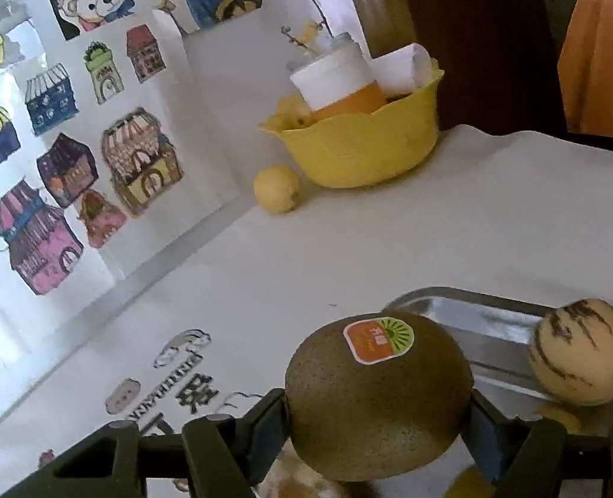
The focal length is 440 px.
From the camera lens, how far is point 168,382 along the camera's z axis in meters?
0.343

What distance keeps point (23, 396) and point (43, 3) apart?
1.362 feet

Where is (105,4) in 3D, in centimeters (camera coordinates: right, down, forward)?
(-22.7, -26.7, 39.6)

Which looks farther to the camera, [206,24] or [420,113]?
[206,24]

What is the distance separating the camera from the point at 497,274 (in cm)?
30.0

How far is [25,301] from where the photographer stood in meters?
0.396

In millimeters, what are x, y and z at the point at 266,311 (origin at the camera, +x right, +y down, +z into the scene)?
(-34, 52, 373)

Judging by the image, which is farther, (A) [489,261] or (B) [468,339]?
(A) [489,261]

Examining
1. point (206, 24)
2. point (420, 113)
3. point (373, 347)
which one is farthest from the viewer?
point (206, 24)

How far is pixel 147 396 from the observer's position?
33.7cm

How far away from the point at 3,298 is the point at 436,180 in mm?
469

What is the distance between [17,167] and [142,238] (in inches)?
6.47

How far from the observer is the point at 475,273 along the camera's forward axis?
31.1cm

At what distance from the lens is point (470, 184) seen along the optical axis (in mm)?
417

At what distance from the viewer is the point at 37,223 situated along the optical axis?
1.300ft

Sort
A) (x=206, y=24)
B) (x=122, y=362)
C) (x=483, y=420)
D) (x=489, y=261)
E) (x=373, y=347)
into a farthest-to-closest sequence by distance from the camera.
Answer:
(x=206, y=24), (x=122, y=362), (x=489, y=261), (x=373, y=347), (x=483, y=420)

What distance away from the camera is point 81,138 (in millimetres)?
413

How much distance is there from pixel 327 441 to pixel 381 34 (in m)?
0.525

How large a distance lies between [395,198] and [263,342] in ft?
0.674

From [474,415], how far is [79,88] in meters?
0.461

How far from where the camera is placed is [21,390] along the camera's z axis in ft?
1.325

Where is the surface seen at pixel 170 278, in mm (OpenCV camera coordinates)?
(-156, 31, 491)
